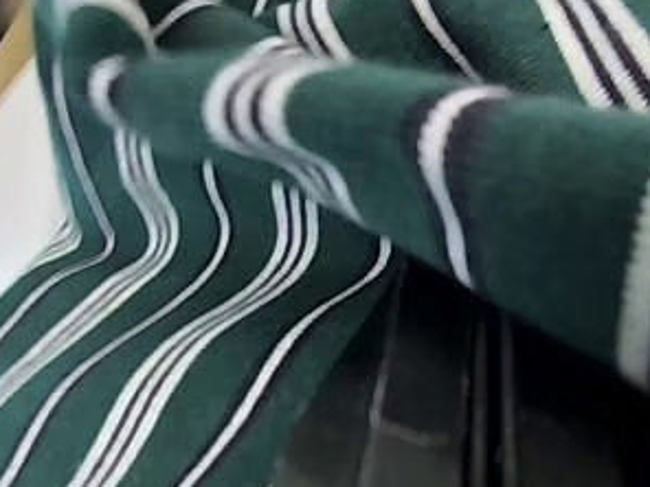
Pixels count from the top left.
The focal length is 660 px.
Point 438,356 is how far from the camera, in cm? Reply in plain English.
The camera is separated from point 438,356 by 6.4 cm.

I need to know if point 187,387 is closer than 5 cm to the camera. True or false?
false

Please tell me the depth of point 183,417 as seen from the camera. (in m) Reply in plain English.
Relative to the camera, point 183,417 sits at a depth of 0.114 m.

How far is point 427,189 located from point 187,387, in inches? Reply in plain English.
Point 187,387 lies at a distance from point 427,189 of about 2.7 in.

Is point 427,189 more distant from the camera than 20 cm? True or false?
false

